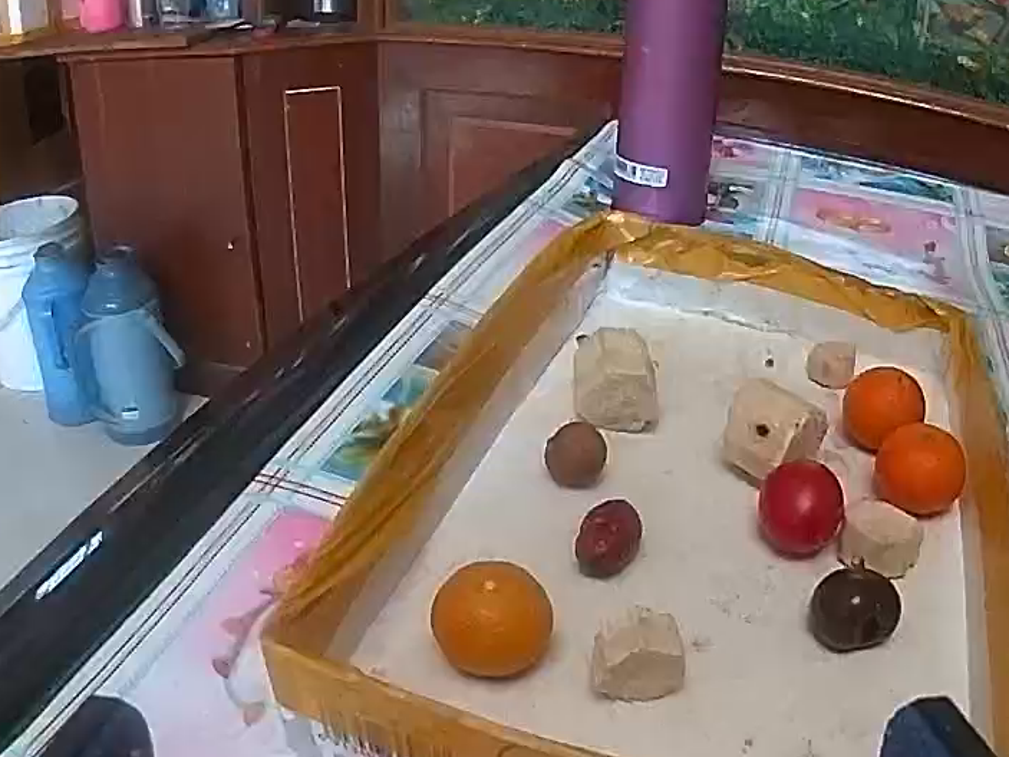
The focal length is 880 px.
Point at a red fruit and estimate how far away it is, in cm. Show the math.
Position in the image: (801, 509)
Opposite edges: (800, 460), (800, 559)
Apparent span = 559 - 460 = 99 px
True span ≈ 3.3 cm
Depth = focal length · true span / apparent span = 880 · 3.3 / 99 = 29.3 cm
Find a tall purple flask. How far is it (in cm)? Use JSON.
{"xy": [675, 53], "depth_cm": 48.8}
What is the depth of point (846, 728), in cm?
22.6
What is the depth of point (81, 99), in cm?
145.0
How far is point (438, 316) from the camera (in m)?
0.413
